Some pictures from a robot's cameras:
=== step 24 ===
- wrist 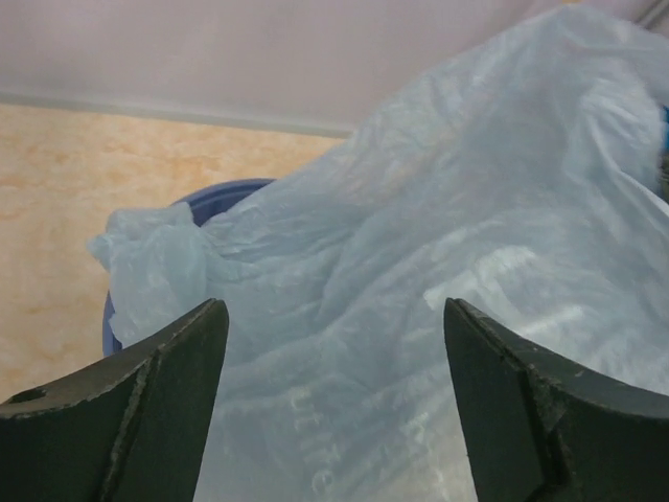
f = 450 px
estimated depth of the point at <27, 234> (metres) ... 0.543
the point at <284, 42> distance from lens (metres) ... 0.676
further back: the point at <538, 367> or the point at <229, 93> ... point at <229, 93>
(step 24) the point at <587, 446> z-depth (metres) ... 0.066
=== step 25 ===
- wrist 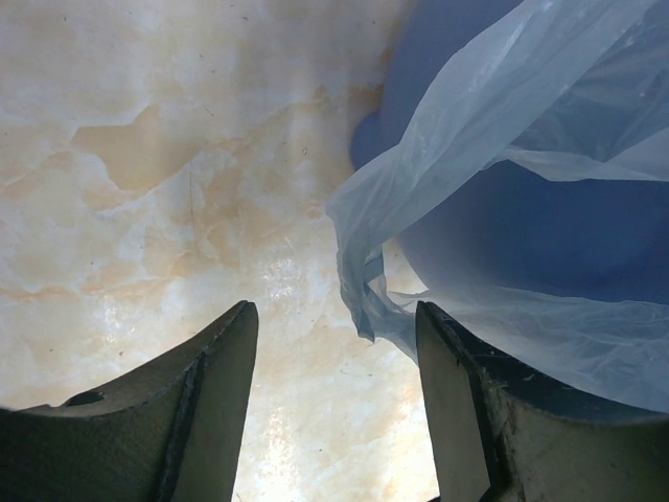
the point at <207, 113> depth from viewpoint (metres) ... 0.176
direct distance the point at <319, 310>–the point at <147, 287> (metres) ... 0.083
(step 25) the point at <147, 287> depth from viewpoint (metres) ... 0.183
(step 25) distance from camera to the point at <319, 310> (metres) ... 0.228
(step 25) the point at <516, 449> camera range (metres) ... 0.067
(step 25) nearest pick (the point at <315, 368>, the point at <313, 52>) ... point at <313, 52>
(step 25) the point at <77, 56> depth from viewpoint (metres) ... 0.150
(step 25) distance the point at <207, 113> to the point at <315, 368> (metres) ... 0.137
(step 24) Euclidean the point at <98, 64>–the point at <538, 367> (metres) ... 0.721
